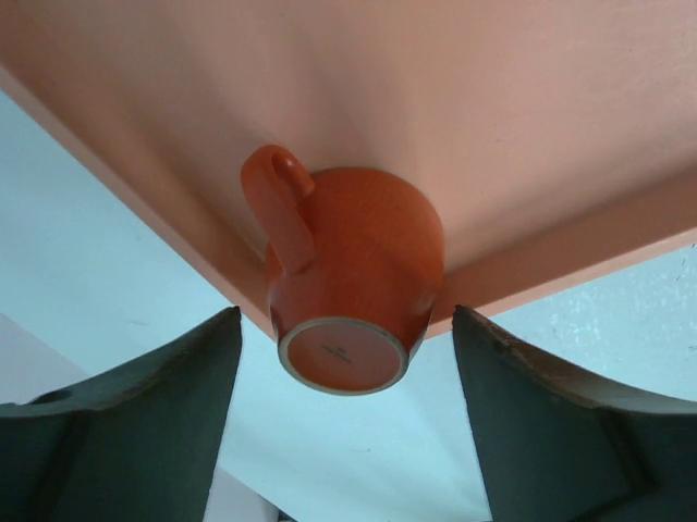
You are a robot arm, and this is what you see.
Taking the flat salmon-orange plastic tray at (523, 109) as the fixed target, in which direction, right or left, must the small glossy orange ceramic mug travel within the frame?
right
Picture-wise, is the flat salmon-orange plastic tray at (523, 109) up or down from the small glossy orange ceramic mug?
up
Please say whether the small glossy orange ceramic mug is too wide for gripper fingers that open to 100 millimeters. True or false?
false
